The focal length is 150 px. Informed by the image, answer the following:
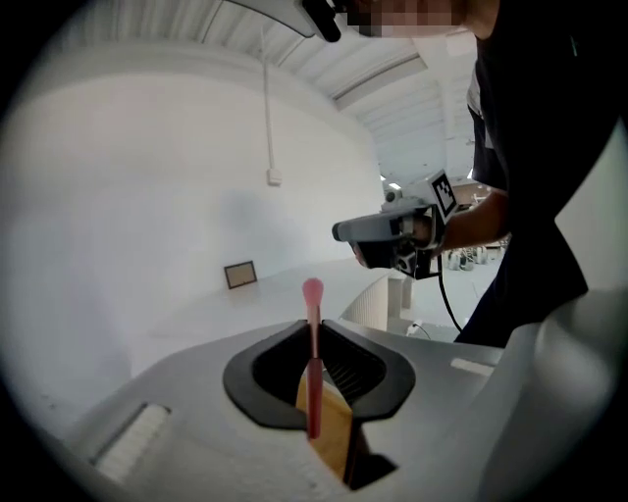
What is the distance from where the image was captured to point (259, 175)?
0.817 m

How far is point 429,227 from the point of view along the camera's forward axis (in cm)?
18.1

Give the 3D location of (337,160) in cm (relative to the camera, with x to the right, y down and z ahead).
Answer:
(23.9, -89.1, 134.9)

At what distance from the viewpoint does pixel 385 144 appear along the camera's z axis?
8.322 feet

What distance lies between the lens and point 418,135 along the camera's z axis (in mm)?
2089

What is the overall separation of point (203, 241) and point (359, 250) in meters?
0.722

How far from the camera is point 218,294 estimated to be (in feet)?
2.092

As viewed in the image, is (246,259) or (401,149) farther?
(401,149)

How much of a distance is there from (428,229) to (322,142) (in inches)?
55.59

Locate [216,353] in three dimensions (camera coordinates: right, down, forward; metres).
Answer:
(-0.048, 0.052, 0.056)

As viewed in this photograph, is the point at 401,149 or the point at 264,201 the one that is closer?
the point at 264,201

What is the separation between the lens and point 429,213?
179 mm

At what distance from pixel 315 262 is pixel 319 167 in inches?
31.70

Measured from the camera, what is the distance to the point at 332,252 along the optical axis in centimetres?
125.8

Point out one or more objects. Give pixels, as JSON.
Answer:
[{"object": "slim pink makeup stick", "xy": [312, 366]}]

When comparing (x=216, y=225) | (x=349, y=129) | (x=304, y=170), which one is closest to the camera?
(x=216, y=225)

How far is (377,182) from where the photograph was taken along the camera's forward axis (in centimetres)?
204.3

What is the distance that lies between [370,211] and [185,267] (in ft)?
6.280
